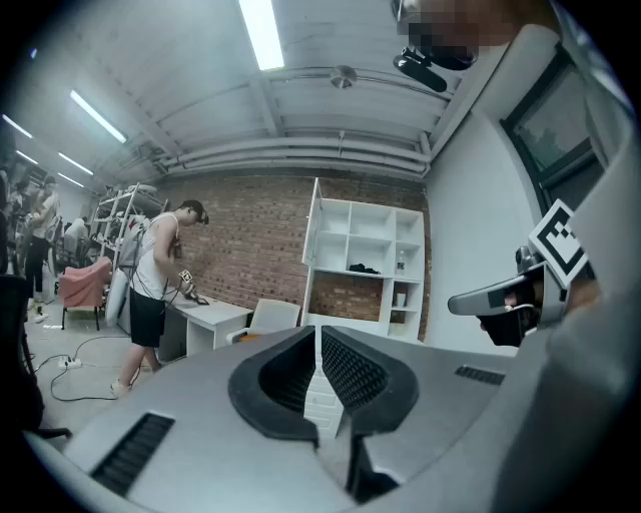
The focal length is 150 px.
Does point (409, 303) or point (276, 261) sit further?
point (276, 261)

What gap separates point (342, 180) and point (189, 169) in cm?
232.4

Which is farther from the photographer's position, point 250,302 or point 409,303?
point 250,302

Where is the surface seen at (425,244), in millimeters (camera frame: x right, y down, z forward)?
(1249, -101, 1549)

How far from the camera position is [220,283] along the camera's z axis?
1.573 metres

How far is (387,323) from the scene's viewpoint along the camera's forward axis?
1132 mm

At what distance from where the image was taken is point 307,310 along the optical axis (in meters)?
1.366

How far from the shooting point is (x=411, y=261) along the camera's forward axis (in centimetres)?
132.5

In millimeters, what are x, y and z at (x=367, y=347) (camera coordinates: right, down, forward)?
(26, 50, 71)

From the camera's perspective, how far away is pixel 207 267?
63.63 inches

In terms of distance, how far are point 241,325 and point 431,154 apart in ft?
8.676

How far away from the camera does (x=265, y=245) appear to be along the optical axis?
5.349 feet

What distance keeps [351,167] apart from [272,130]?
1056mm

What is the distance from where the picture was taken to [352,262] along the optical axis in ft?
4.825

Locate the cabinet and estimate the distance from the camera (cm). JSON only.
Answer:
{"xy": [368, 250], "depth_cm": 148.6}

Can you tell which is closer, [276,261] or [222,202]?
[276,261]

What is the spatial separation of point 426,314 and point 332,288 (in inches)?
43.81

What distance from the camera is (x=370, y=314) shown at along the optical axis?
1.440 metres
